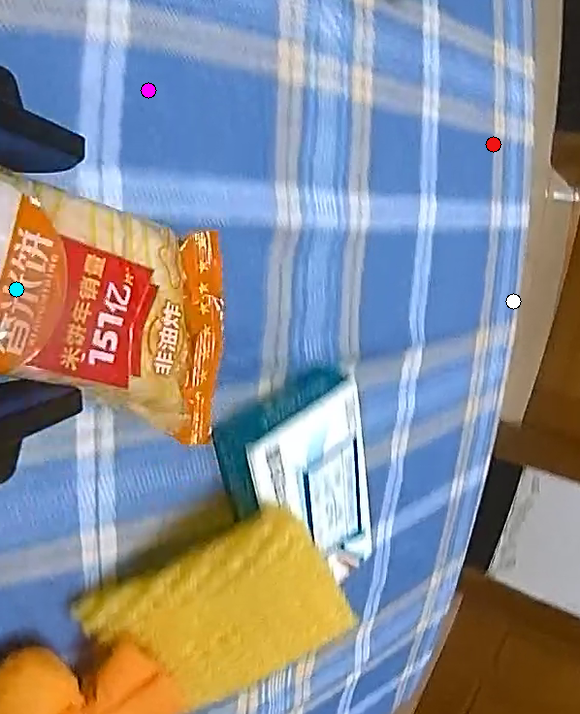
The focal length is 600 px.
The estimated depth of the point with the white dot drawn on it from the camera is 13.1 inches.
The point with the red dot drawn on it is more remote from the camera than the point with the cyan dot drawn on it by 7.3 inches.
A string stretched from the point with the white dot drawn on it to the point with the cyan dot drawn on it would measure 11.7 inches.
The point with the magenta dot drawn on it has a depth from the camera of 5.8 inches.
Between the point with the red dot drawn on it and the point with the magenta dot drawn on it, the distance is 7.9 inches.
